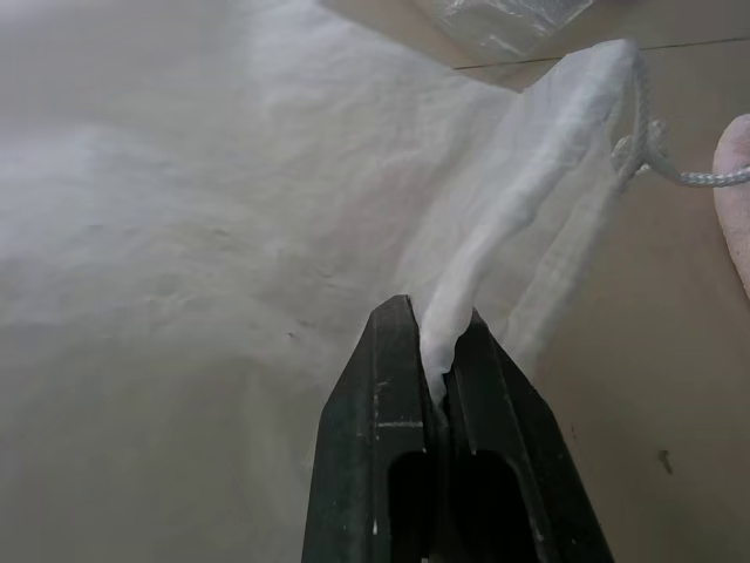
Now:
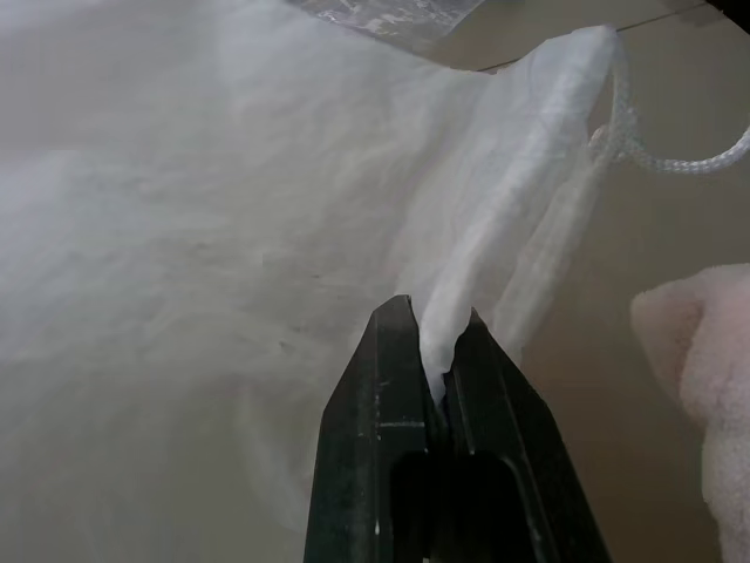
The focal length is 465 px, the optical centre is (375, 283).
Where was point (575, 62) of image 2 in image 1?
moved
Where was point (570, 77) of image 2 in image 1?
moved
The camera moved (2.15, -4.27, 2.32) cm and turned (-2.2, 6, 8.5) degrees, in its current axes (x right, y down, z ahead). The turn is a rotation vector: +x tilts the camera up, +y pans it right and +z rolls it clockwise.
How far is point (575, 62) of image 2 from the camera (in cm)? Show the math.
Same point in image 1: it moved, so can't triangulate
Estimated depth ≈ 9.5 cm
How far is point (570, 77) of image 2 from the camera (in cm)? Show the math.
Same point in image 1: it moved, so can't triangulate
Estimated depth ≈ 9.3 cm
